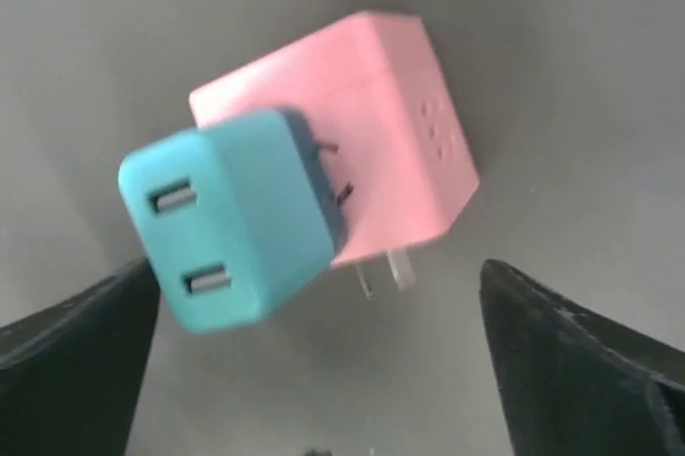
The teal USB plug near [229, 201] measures 0.046 m across.
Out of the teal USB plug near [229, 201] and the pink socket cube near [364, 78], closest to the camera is the teal USB plug.
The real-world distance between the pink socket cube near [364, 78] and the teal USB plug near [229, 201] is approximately 0.049 m.
